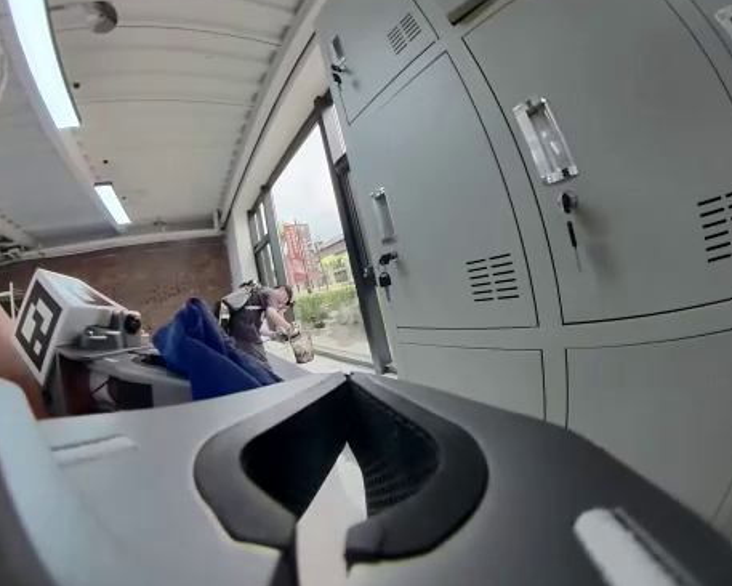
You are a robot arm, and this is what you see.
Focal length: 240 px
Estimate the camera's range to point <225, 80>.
1.336 m
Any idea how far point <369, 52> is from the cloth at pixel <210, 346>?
0.578 m
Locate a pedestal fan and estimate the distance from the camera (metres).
pedestal fan not visible
